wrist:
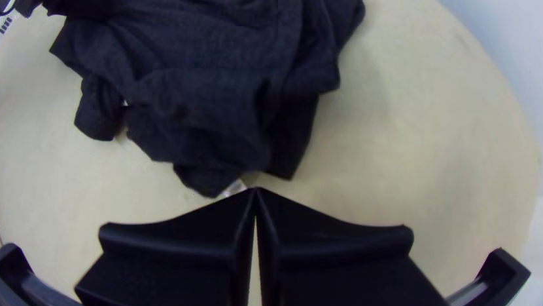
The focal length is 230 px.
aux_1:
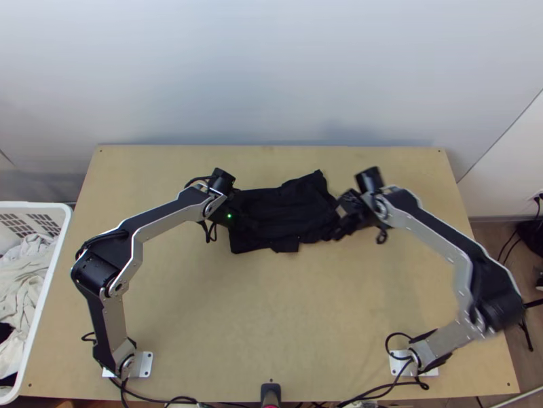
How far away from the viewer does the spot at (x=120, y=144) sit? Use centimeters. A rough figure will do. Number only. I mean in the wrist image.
16
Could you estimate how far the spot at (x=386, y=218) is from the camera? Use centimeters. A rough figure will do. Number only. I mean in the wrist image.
16
